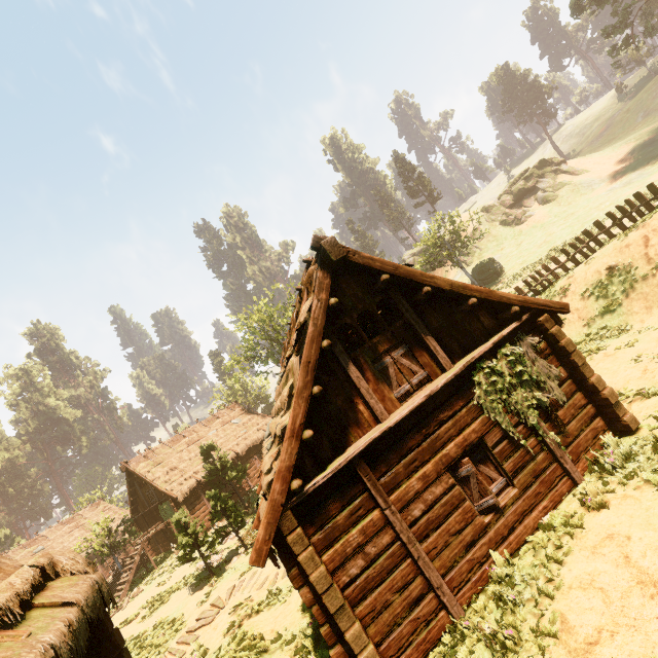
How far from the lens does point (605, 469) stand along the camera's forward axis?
7328 mm

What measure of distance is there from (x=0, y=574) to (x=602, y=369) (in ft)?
53.3

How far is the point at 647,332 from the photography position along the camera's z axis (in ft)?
39.3

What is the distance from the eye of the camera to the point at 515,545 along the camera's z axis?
22.6 feet

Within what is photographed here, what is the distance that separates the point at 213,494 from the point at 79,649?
15126 mm

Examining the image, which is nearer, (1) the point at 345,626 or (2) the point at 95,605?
(2) the point at 95,605

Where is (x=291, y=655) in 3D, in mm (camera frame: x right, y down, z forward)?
(-929, 8077, 8141)

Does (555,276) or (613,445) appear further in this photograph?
(555,276)

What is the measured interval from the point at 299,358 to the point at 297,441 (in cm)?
186

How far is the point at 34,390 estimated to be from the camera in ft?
229

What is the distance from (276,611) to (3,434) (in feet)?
280

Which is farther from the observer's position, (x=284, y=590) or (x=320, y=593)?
(x=284, y=590)

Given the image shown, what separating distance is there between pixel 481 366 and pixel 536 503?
10.2 feet

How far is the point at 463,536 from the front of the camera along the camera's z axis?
6734 mm

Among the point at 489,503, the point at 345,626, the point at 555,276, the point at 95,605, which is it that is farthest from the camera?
the point at 555,276

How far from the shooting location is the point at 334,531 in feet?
20.7

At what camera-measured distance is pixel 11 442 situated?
2616 inches

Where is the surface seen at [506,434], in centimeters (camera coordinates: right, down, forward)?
(405, 241, 752)

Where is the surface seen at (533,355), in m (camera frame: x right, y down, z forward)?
(5.06, 0.65, 8.16)

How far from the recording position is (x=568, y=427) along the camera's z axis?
788 cm

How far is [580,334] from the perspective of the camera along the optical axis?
15453 mm

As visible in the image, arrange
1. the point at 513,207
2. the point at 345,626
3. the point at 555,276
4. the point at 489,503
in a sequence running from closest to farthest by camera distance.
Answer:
the point at 345,626 < the point at 489,503 < the point at 555,276 < the point at 513,207

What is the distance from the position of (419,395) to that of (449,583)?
3.64 m
